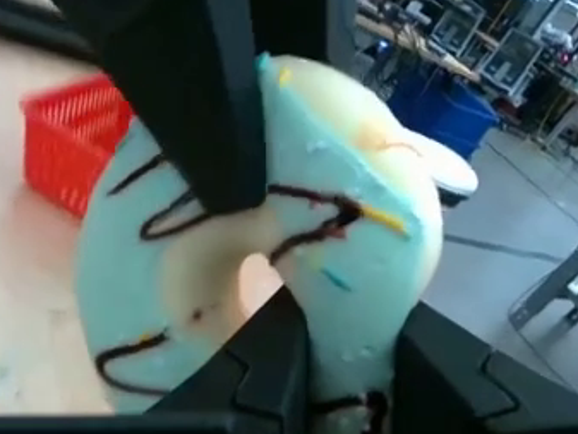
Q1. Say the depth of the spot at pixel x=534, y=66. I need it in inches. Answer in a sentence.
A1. The spot at pixel x=534, y=66 has a depth from the camera of 200.7 inches.

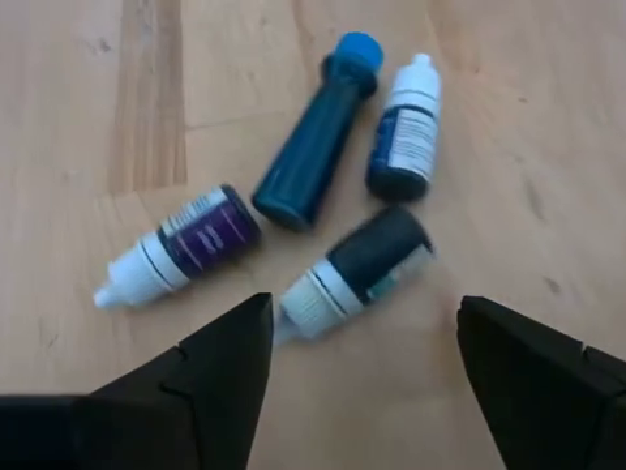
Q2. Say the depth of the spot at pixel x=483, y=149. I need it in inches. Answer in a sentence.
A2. The spot at pixel x=483, y=149 has a depth from the camera of 5.4 inches.

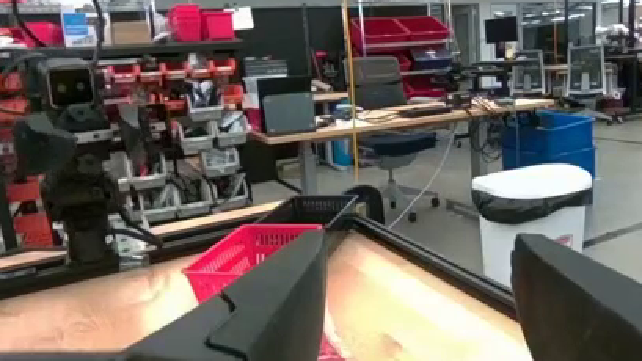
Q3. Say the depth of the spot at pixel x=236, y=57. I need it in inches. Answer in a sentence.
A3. The spot at pixel x=236, y=57 has a depth from the camera of 99.4 inches.

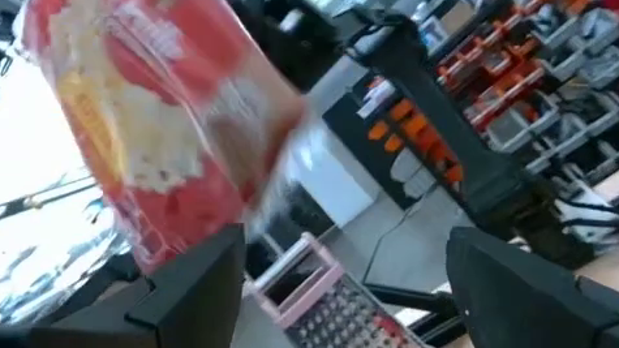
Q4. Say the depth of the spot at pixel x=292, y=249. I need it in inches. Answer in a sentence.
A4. The spot at pixel x=292, y=249 has a depth from the camera of 23.2 inches.

